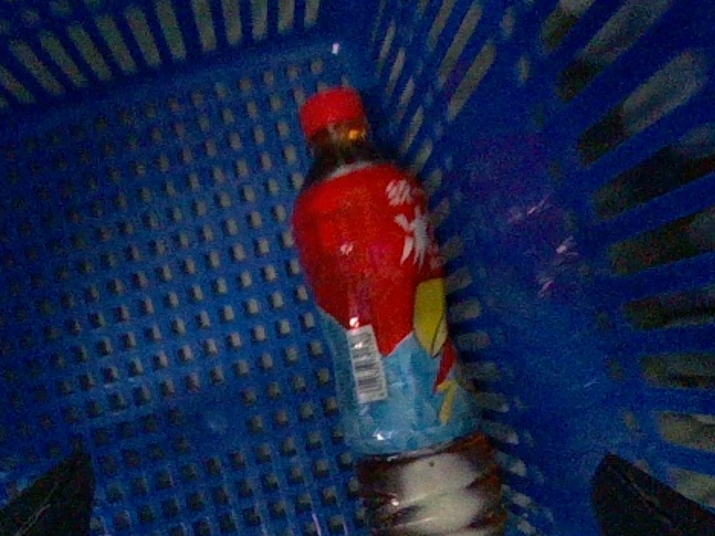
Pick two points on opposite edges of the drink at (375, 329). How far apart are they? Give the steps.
True span ≈ 5.6 cm
Opposite edges: (328, 342), (445, 312)
Span in pixels = sqrt((445 - 328)^2 + (342 - 312)^2) = 121 px
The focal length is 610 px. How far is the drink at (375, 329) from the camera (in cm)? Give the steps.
Distance = focal length * true span / span in pixels = 610 * 5.6 / 121 = 28.2 cm
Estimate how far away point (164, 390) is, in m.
0.332
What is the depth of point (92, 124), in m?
0.338
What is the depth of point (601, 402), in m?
0.199
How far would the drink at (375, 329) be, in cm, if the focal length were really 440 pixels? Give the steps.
Distance = focal length * true span / span in pixels = 440 * 5.6 / 121 = 20.4 cm
